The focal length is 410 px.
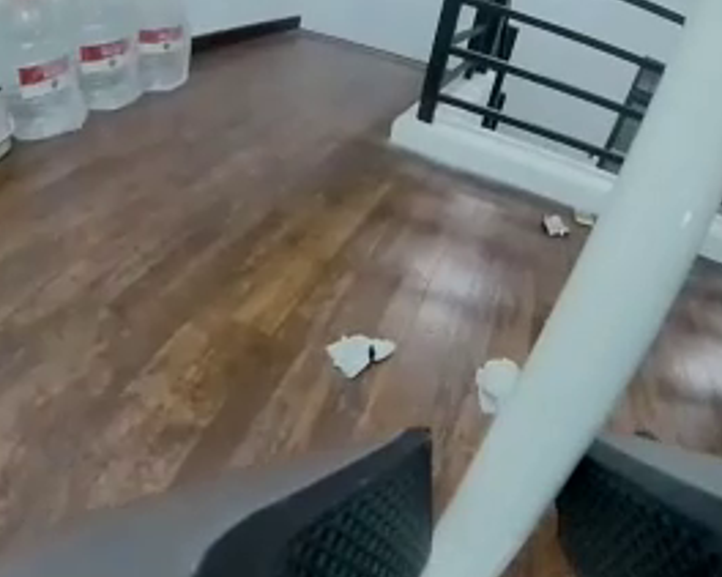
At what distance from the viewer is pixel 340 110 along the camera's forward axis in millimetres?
1705

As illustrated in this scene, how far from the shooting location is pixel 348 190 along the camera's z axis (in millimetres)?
1265

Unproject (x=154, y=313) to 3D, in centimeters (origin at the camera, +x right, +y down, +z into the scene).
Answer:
(-42.7, 5.6, 86.8)

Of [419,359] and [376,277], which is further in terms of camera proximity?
[376,277]

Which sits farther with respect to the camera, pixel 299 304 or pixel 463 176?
pixel 463 176

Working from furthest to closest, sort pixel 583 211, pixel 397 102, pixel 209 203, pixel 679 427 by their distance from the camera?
pixel 397 102 > pixel 583 211 > pixel 209 203 > pixel 679 427

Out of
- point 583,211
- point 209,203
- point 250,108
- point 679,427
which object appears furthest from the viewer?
point 250,108

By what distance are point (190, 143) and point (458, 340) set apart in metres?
1.100

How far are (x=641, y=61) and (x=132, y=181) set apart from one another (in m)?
1.632

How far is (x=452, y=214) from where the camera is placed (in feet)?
4.042

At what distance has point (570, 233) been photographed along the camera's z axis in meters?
1.235

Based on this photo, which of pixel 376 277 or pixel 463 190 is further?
pixel 463 190

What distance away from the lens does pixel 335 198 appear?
1.221 m

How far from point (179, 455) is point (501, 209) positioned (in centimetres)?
111.3

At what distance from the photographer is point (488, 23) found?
187.5 centimetres

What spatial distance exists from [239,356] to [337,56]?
215.9 centimetres

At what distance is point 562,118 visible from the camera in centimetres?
564.7

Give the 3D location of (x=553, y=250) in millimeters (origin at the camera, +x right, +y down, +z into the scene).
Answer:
(581, -110, 1160)

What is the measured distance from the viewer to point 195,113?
5.023 ft

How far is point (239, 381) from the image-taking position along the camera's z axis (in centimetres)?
77.8

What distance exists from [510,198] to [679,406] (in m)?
0.880

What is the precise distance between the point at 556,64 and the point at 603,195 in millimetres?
5448

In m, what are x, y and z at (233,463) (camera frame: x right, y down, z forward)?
(-0.211, 0.279, 0.671)
